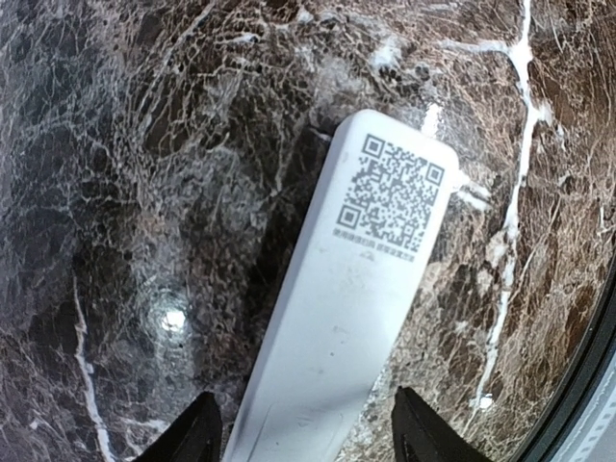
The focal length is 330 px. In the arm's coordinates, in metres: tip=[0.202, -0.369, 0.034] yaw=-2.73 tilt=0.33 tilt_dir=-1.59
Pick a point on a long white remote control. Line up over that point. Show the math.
Long white remote control: pixel (372, 221)
Where the gripper would land: (307, 407)
Gap right in the image ≈ 0.018 m
Gap up in the image ≈ 0.056 m
Image right, in the arm's axes = (cos(yaw), sin(yaw)) = (cos(-2.73), sin(-2.73)) = (-0.916, -0.400)
Image up, in the arm's axes = (-sin(yaw), cos(yaw)) = (0.400, -0.916)
Move = gap right * image right + gap up * image up = 0.018 * (-0.916, -0.400) + 0.056 * (0.400, -0.916) = (0.006, -0.058) m
Target = tip + move = (0.202, -0.369) + (0.006, -0.058) = (0.208, -0.427) m
Distance to move = sqrt(0.006^2 + (-0.058)^2) = 0.058 m
Lined up to begin with (within 0.02 m)? 0.058 >= 0.02, so no
